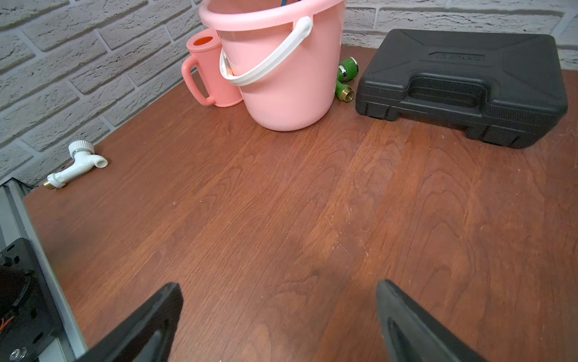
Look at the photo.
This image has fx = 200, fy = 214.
What's the length of the vector from the tabletop at column 312, row 219 to the white tap at column 78, row 163, in inches?

19.0

what is distance of the green hose fitting at column 345, row 78 to the camera
Use inches.

16.5

What is the distance between the green hose fitting at column 345, row 78 and the pink bucket at column 288, row 93, measured point to point, in inches?

7.2

Tell me the distance from the viewpoint to the watering can at column 212, row 72. Use inches.

16.3

